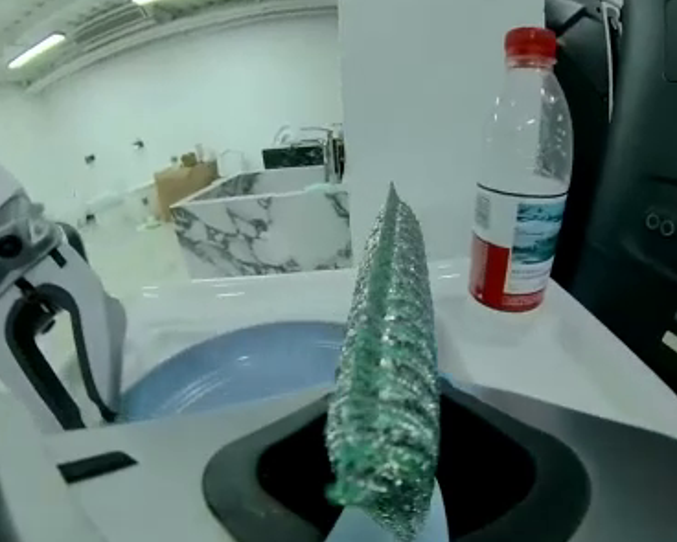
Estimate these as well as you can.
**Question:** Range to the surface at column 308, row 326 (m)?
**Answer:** ~0.245m

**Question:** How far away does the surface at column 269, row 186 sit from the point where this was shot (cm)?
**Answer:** ~103.9cm

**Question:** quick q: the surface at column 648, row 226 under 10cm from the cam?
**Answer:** no

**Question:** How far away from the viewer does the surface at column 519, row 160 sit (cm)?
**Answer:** ~13.5cm

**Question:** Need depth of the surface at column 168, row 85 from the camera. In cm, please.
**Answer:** ~323.5cm

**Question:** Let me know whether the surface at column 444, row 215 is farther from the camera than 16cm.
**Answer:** yes

